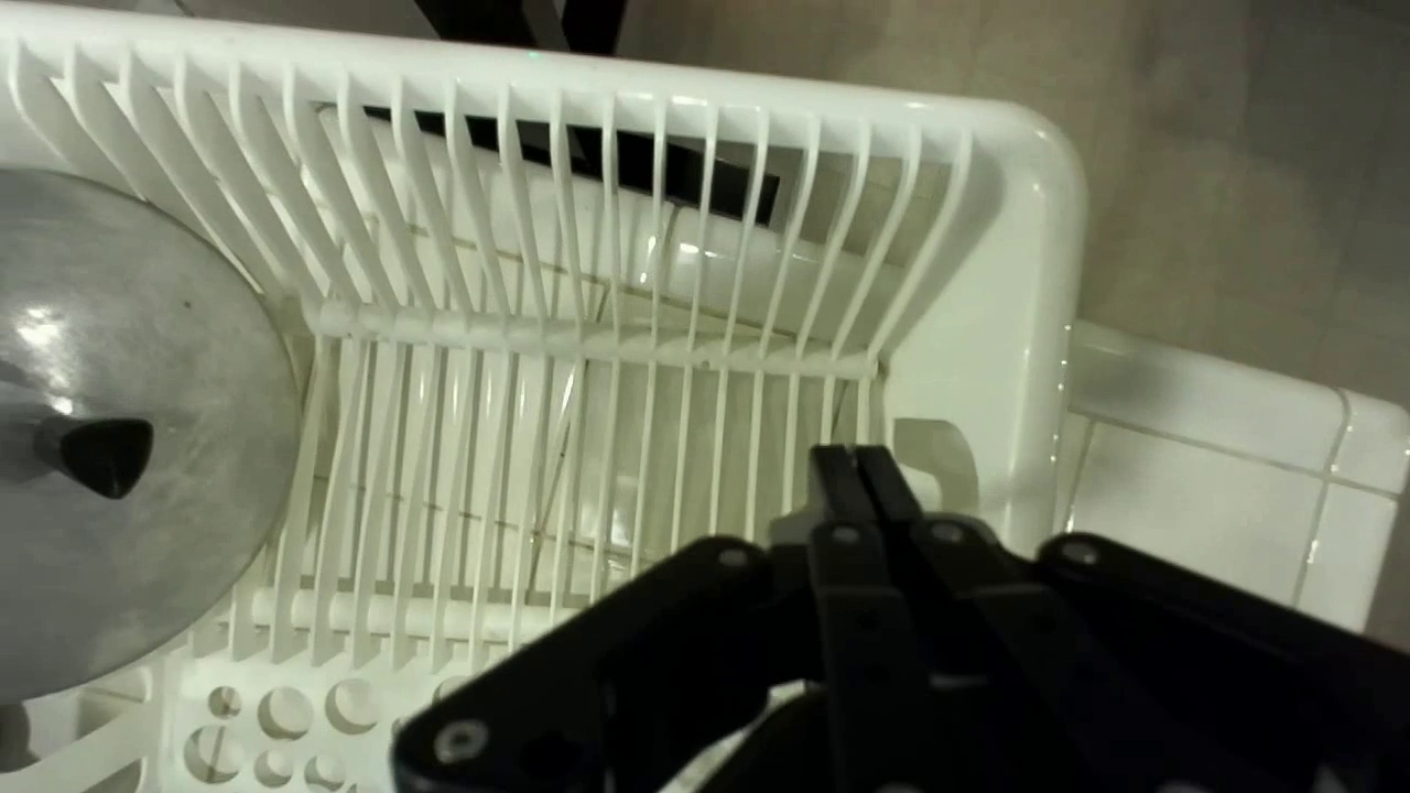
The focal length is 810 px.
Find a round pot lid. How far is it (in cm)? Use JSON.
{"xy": [133, 332], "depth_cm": 25.6}
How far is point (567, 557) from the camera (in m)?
0.346
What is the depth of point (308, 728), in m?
0.342
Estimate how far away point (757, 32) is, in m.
1.371
